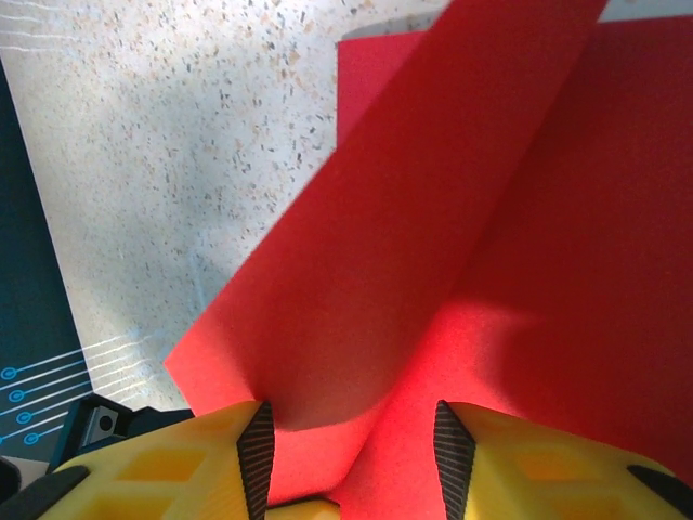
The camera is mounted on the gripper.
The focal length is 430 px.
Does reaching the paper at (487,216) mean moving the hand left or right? right
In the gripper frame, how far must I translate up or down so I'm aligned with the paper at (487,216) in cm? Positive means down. -4.3
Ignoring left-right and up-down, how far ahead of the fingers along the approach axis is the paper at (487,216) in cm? 1.4
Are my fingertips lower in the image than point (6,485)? no
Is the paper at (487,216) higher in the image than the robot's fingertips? yes
